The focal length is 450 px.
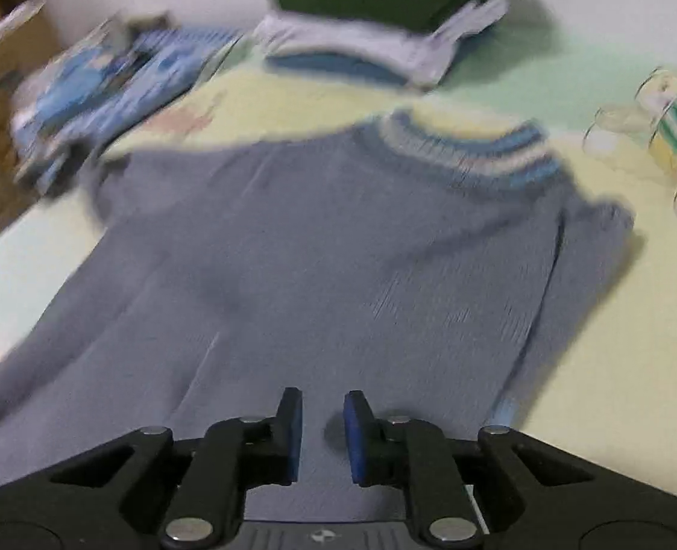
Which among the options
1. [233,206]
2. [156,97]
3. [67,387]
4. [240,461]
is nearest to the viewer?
[240,461]

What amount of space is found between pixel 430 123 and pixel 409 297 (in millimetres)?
201

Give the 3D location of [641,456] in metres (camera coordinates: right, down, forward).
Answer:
(0.137, 0.079, 0.155)

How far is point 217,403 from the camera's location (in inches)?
7.80

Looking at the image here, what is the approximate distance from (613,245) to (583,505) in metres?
0.193

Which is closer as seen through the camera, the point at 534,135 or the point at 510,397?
the point at 510,397

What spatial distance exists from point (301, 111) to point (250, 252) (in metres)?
0.209

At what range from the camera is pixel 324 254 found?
0.865 ft

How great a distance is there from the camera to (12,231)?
16.36 inches

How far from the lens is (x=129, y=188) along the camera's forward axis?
1.208 feet

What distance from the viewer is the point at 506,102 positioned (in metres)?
0.368

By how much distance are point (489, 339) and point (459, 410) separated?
38 mm

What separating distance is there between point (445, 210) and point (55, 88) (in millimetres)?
871

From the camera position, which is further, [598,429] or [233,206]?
[233,206]

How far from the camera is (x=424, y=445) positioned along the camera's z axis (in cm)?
8.4

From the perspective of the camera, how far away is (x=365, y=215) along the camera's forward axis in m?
0.282

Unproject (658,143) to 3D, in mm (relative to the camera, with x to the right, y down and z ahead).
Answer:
(266, -112, 292)

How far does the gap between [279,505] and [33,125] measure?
3.024 ft

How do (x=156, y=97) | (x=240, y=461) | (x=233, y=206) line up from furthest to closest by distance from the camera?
1. (x=156, y=97)
2. (x=233, y=206)
3. (x=240, y=461)

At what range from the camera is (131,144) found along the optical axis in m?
0.470

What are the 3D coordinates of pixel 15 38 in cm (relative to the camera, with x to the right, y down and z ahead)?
(-96.7, -73.4, 95.3)

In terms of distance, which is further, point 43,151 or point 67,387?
point 43,151

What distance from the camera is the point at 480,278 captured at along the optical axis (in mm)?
220
